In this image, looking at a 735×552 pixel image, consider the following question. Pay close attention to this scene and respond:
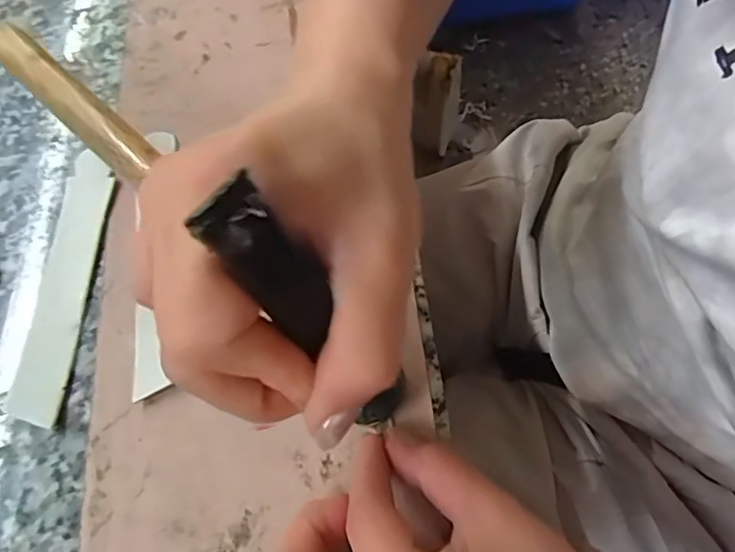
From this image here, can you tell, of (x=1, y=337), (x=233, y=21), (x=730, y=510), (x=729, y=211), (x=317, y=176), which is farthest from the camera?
(x=233, y=21)

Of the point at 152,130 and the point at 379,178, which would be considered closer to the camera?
the point at 379,178

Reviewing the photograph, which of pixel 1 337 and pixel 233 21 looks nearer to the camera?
pixel 1 337

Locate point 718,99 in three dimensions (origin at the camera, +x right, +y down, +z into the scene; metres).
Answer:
(0.133, -0.066, 0.208)

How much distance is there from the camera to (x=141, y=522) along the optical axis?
8.93 inches

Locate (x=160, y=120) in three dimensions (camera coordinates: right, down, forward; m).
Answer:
(-0.112, -0.085, 0.323)

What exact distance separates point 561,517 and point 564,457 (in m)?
0.035

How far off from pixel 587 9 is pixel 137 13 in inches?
54.81

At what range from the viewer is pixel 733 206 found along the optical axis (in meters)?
0.208

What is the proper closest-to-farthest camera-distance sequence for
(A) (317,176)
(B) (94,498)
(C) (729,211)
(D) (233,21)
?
(A) (317,176), (C) (729,211), (B) (94,498), (D) (233,21)

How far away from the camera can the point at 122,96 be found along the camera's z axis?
335 millimetres

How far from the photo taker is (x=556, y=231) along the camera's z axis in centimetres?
36.5

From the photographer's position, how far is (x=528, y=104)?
131.7cm

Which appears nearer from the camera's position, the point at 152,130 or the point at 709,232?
the point at 709,232

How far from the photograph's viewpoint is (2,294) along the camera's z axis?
27.9 cm

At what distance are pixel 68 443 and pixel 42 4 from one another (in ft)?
0.918

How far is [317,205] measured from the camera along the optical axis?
0.492 feet

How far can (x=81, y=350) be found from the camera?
0.864ft

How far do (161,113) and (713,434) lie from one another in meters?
0.344

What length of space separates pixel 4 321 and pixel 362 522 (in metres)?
0.196

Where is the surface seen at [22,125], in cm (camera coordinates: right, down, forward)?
(-18.7, -8.1, 32.8)

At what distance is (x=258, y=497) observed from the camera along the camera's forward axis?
9.04 inches

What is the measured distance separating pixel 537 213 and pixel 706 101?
17.6 cm
